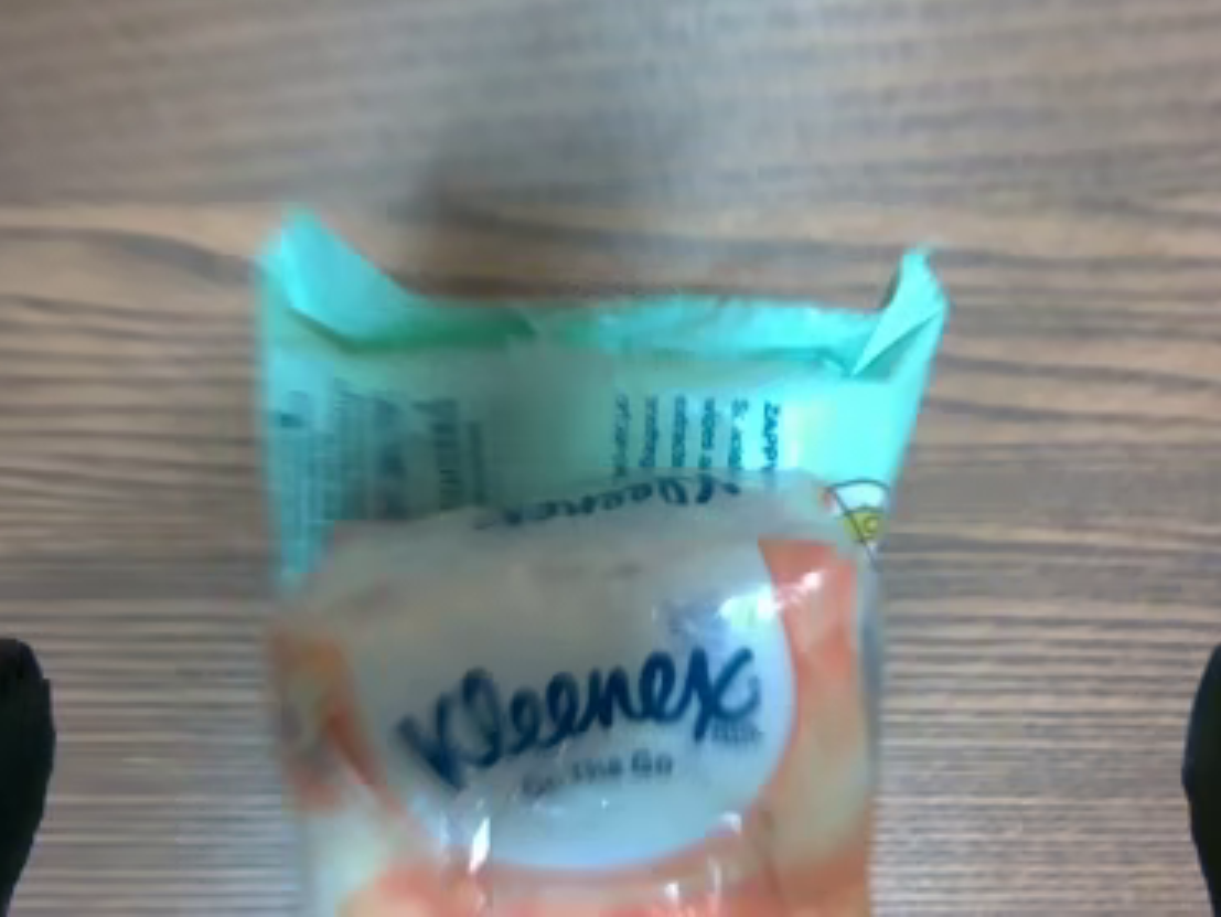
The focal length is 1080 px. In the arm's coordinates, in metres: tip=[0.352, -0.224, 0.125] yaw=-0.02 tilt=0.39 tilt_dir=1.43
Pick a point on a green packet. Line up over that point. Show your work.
Green packet: pixel (448, 405)
Spot straight below the gripper: (593, 705)
Error right in the picture ≈ -0.014 m
Error up in the picture ≈ 0.024 m
Picture right, in the arm's axes = (cos(yaw), sin(yaw)) = (cos(-0.02), sin(-0.02)) = (1.000, -0.020)
Picture up, in the arm's axes = (-sin(yaw), cos(yaw)) = (0.020, 1.000)
Move = error right * picture right + error up * picture up = -0.014 * (1.000, -0.020) + 0.024 * (0.020, 1.000) = (-0.014, 0.024) m
Goal = tip + move = (0.352, -0.224) + (-0.014, 0.024) = (0.338, -0.200) m
Length of the move = sqrt((-0.014)^2 + 0.024^2) = 0.028 m
Lined up already (within 0.02 m)? 0.028 >= 0.02, so no
